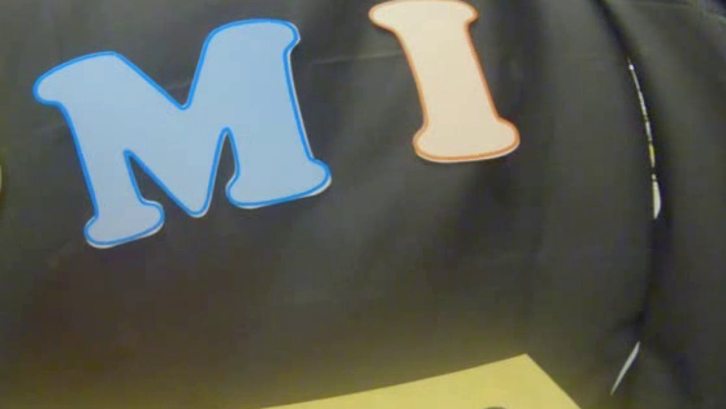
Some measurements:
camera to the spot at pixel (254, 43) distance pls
0.546 m or so.

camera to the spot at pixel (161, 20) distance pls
0.507 m or so.

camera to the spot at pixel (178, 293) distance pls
0.553 m or so.

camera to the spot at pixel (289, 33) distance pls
0.557 m or so.

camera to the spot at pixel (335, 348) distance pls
0.630 m or so.

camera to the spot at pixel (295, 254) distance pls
0.596 m or so.

